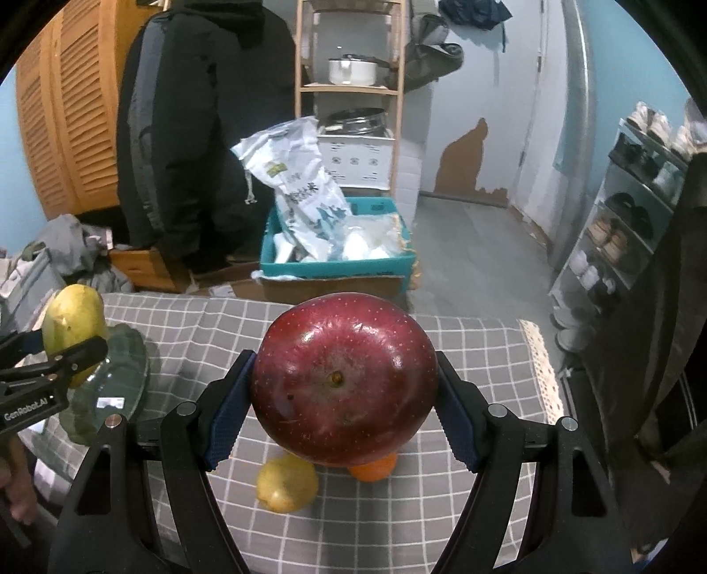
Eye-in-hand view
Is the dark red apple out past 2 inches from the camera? Yes.
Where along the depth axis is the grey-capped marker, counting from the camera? I can't find the grey-capped marker in this picture.
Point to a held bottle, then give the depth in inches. I can't see the held bottle here.
